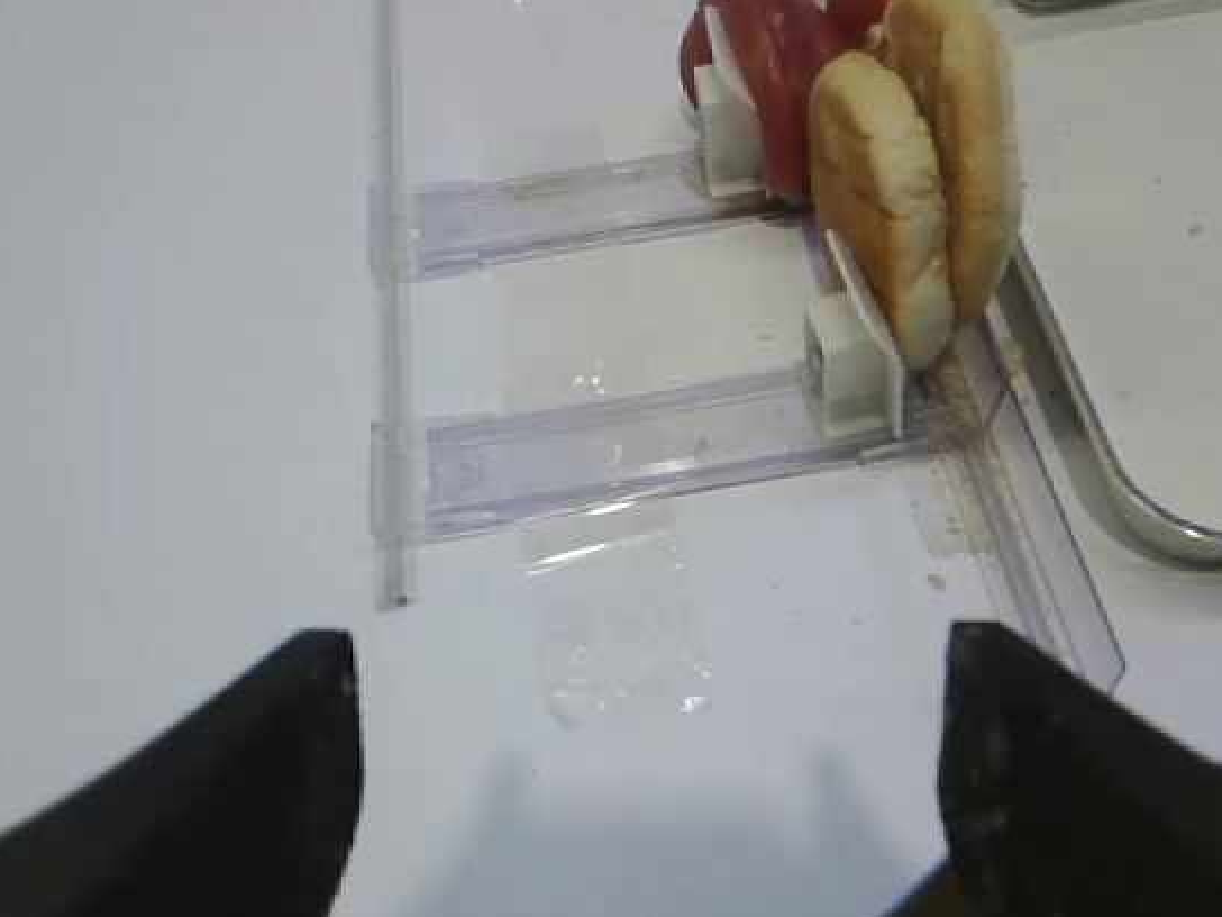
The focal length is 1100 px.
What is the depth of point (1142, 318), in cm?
33.3
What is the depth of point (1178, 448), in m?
0.31
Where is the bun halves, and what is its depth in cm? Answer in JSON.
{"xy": [910, 162], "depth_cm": 26.6}
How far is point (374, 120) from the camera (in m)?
0.42
